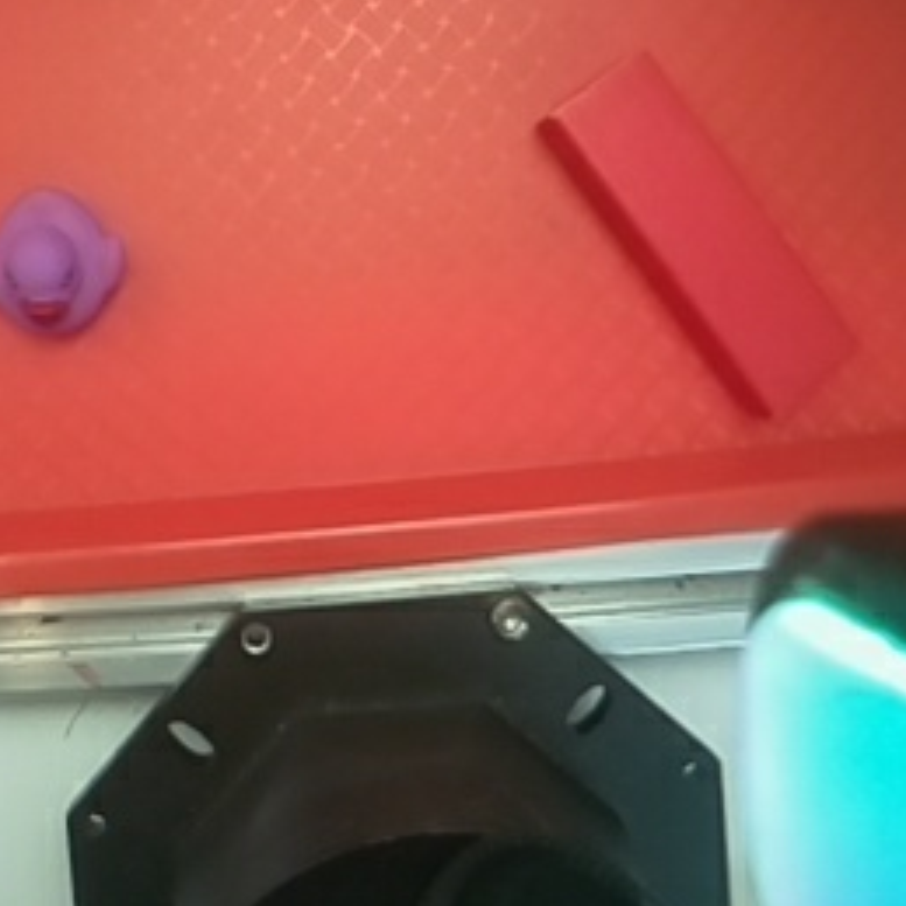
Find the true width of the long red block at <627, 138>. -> 1.3 in
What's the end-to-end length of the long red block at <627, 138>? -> 3.7 in
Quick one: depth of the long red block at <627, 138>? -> 11.3 in
